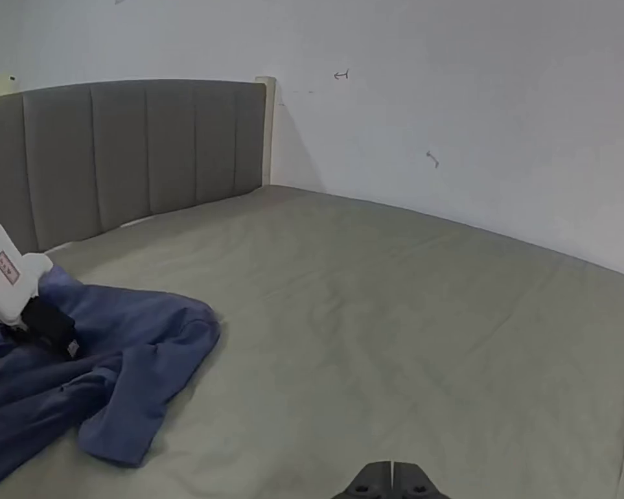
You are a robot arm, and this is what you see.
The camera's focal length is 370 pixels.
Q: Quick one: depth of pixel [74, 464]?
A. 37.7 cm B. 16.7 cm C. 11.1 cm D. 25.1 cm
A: D. 25.1 cm
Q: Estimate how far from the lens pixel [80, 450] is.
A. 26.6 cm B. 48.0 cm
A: A. 26.6 cm
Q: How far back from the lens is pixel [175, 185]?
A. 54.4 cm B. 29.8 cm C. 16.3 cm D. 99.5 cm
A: D. 99.5 cm
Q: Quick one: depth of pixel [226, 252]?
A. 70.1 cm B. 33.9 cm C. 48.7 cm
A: A. 70.1 cm
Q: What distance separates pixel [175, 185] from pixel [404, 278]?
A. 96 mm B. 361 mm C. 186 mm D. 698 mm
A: D. 698 mm
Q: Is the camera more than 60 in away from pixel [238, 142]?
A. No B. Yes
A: A. No
